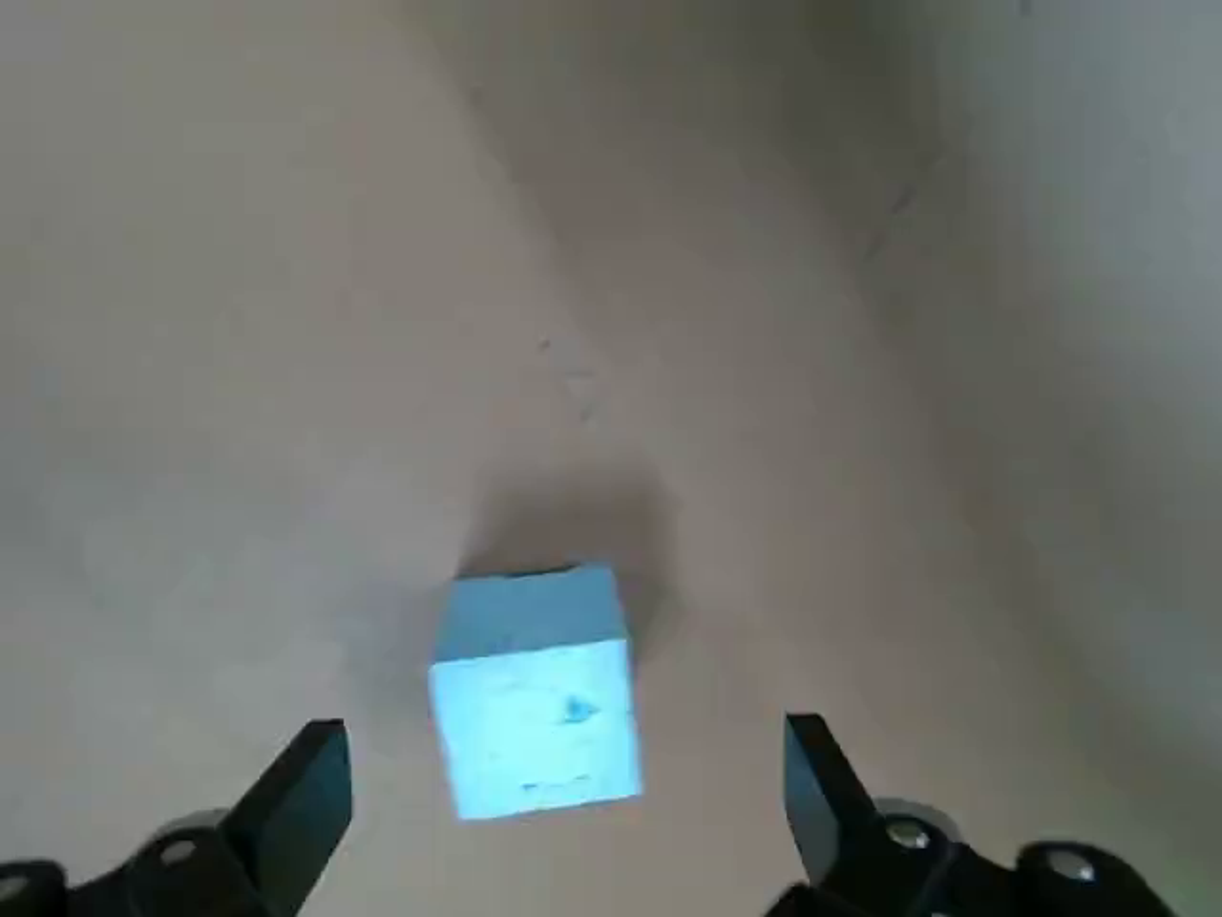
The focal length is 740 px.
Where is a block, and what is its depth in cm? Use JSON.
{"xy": [535, 686], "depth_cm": 23.4}
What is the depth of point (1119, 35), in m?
0.243
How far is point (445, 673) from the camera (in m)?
0.232
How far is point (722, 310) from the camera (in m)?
0.258
